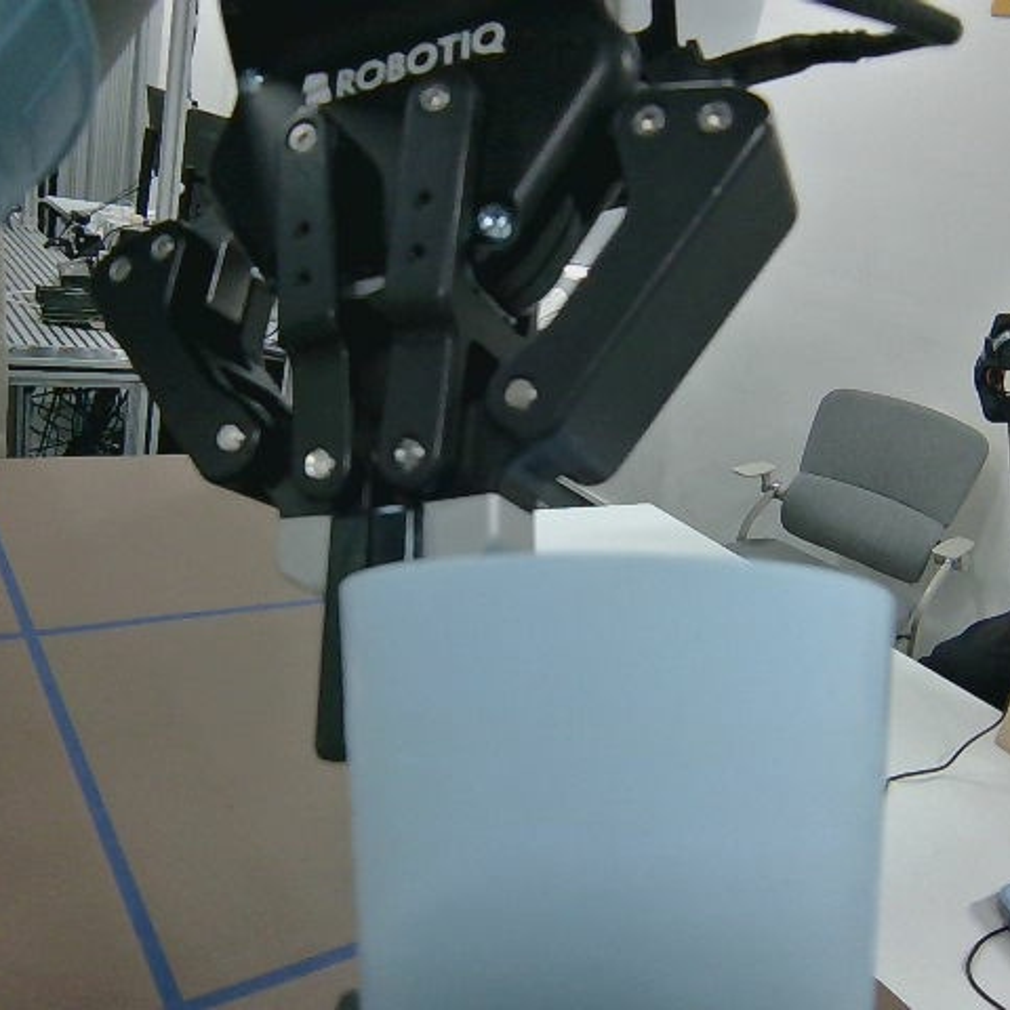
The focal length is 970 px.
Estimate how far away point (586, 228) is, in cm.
17.8
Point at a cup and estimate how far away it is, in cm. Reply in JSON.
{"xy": [615, 758], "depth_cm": 11.1}
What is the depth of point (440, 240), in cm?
15.8
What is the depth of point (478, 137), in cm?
16.4
